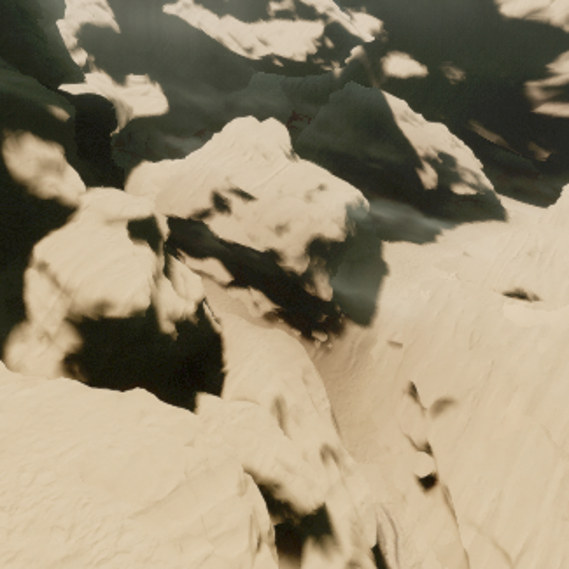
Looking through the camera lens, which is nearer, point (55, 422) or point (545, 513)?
point (55, 422)

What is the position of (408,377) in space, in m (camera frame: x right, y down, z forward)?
(7.18, 5.21, 37.85)

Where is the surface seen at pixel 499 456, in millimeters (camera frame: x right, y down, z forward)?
(10787, 8437, 33986)

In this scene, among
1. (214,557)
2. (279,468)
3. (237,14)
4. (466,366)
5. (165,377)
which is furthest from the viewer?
(237,14)

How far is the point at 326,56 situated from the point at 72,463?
4908 centimetres

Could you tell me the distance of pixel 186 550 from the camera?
1732 centimetres

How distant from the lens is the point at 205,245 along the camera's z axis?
44336mm

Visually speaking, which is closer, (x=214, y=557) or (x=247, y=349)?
(x=214, y=557)

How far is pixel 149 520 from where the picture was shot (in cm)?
1723

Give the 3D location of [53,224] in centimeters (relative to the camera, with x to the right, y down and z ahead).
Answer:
(-1151, -293, 2634)

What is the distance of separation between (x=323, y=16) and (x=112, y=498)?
173 ft

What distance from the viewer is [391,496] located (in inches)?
1397

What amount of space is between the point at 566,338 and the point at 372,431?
13.2 m

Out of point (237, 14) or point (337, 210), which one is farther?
point (237, 14)

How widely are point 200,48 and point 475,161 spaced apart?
116 ft

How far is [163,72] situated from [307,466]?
49.6 metres

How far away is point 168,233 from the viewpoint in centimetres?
4457

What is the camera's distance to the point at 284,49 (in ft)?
178

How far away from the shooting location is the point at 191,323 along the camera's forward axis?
29055 millimetres

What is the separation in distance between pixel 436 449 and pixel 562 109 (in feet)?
214

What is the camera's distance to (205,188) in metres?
44.3

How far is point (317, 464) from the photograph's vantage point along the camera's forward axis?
29.0m

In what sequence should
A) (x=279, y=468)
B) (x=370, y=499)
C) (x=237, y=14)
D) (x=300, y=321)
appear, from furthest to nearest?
(x=237, y=14) → (x=300, y=321) → (x=370, y=499) → (x=279, y=468)
